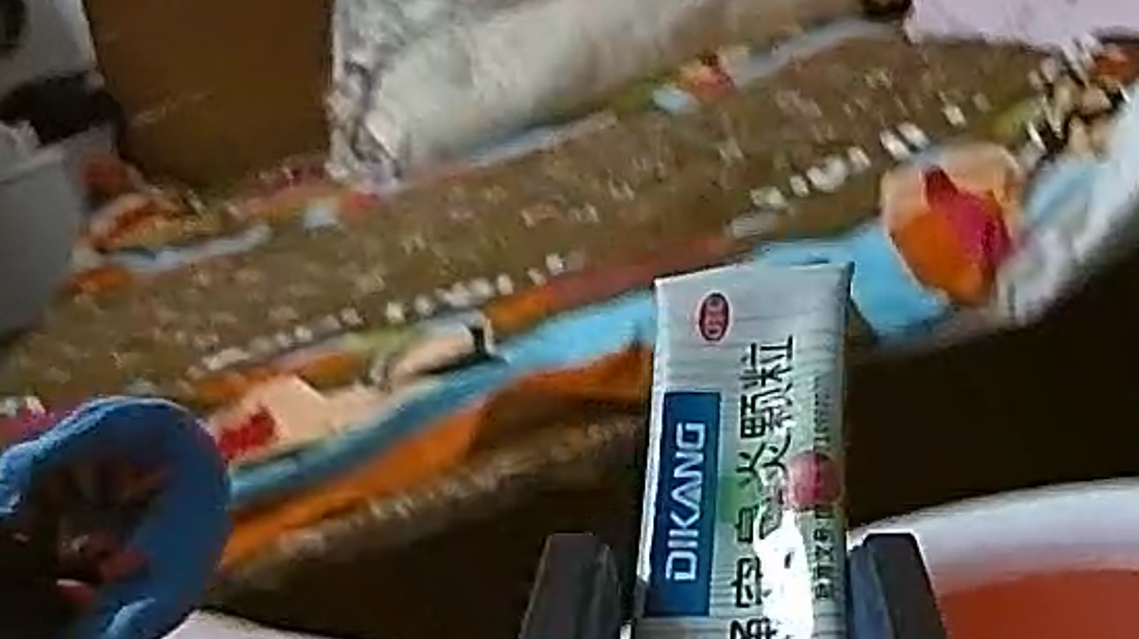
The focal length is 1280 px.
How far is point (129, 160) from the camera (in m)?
2.400
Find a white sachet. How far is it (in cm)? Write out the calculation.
Position in the image: (747, 501)
Endpoints: (635, 564), (846, 586)
Size in the image = sqrt((846 - 635)^2 + (586 - 564)^2) = 212 px
True size: about 2.0 cm
Distance = focal length * true size / size in the image = 1280 * 2.0 / 212 = 12.1 cm
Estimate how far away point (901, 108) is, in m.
1.319
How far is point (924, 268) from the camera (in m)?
0.742
